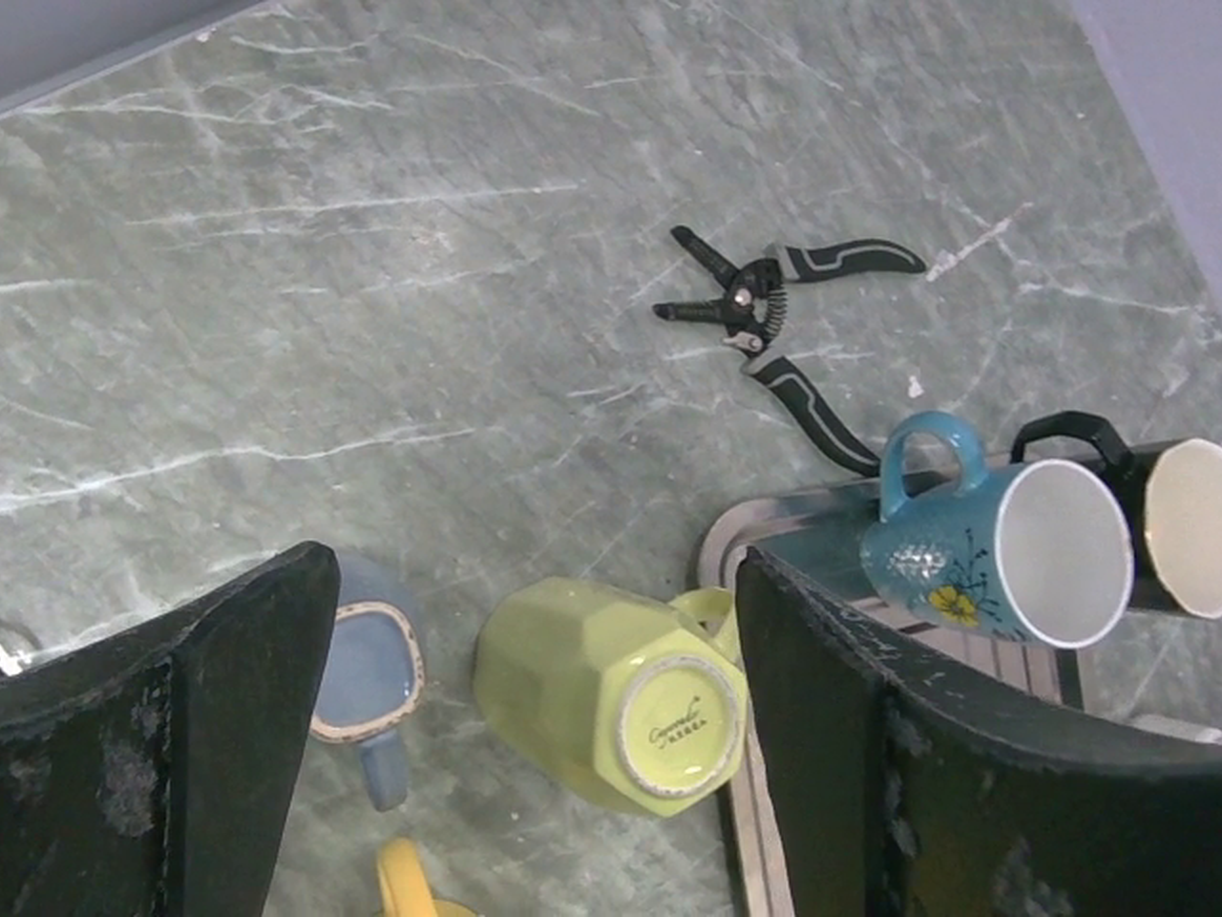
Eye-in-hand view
1. What width must the gripper clear to close on the mug seen at [993, 553]? A rough figure will do.
about 8 cm
2. Camera-to-mug seen at [993, 553] range? A rough figure will do.
about 34 cm
